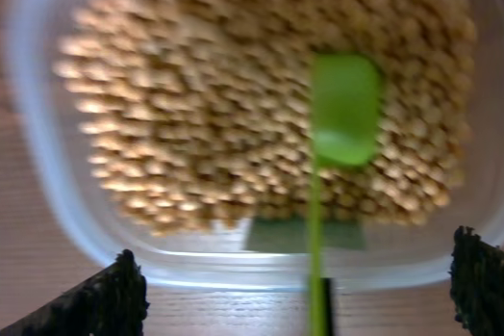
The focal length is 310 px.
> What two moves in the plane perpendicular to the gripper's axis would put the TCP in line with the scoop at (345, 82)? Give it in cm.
It's 2.0 centimeters to the right and 5.1 centimeters up.
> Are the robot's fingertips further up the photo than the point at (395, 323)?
Yes.
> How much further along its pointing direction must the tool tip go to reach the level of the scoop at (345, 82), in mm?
It's 38 millimeters.
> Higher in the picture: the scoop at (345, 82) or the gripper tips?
In the picture, the scoop at (345, 82) appears higher than the gripper tips.
